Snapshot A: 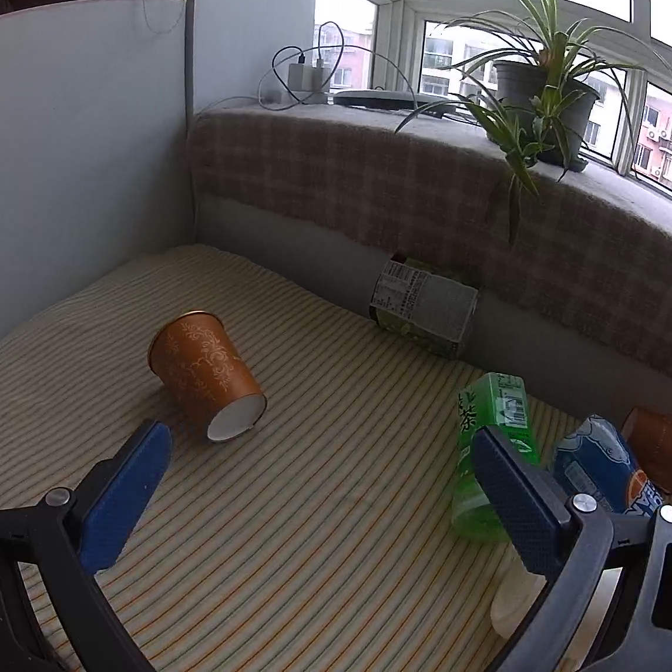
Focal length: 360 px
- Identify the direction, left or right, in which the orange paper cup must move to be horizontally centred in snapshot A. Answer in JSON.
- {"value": "right"}
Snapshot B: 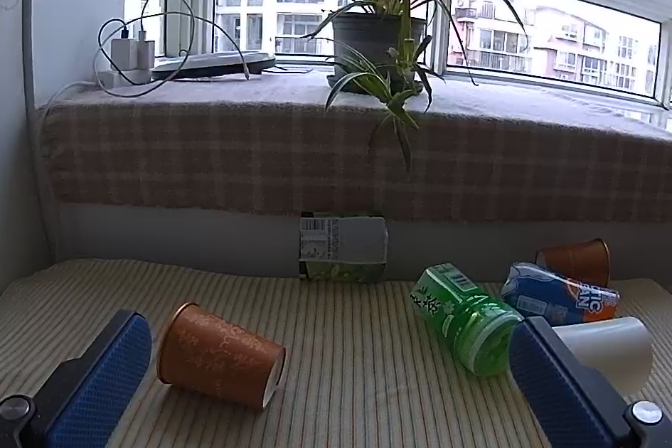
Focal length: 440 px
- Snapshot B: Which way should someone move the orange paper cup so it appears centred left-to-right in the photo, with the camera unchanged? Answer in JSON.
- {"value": "right"}
